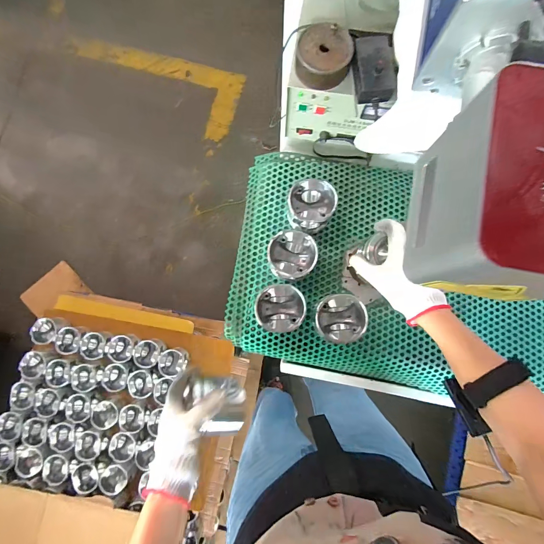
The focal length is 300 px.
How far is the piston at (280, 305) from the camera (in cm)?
50.6
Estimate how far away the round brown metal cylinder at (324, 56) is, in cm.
44.7
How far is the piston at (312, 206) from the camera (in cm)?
53.1
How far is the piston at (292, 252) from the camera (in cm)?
51.4
